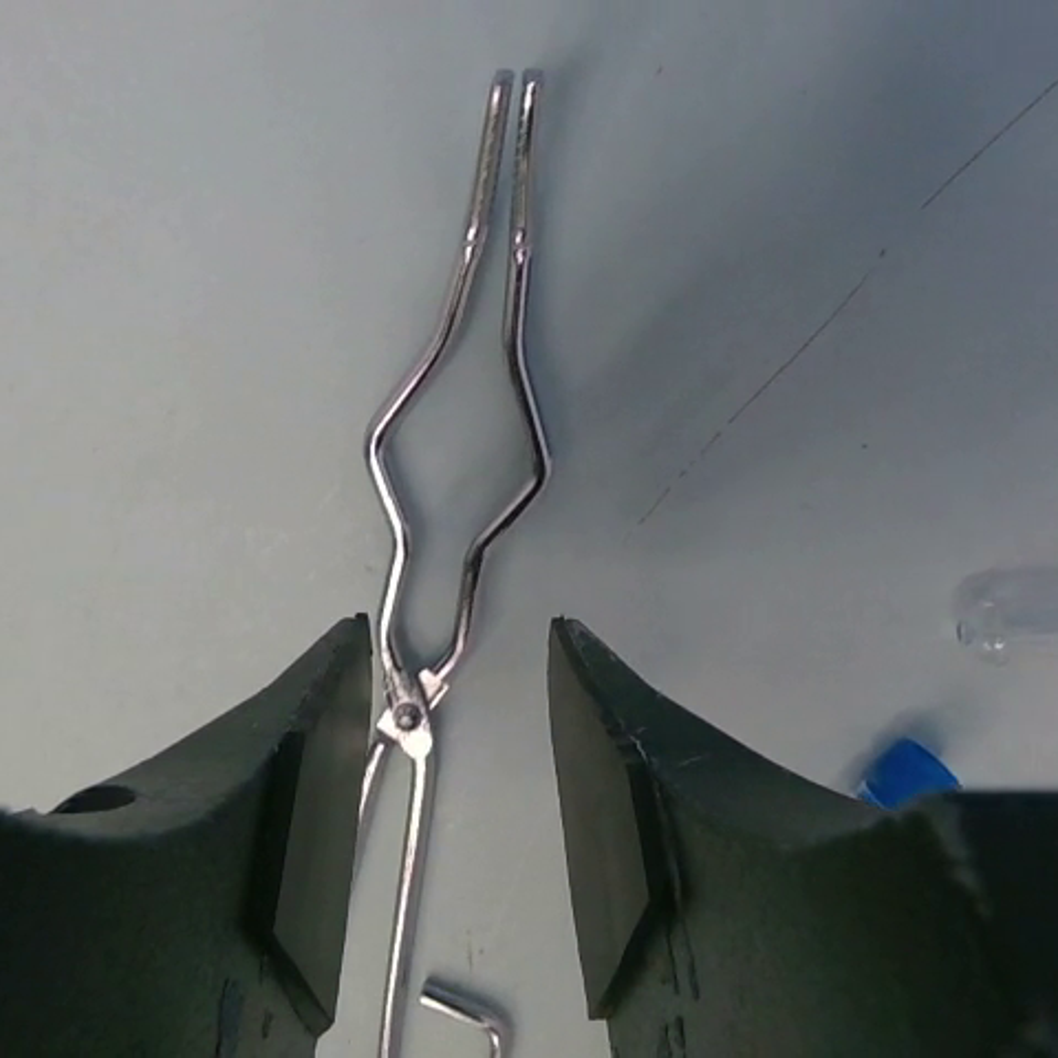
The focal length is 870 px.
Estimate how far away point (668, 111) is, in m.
0.149
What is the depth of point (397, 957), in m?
0.201
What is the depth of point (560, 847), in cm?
18.9
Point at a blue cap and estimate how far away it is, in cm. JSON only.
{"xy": [904, 774], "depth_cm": 17.0}
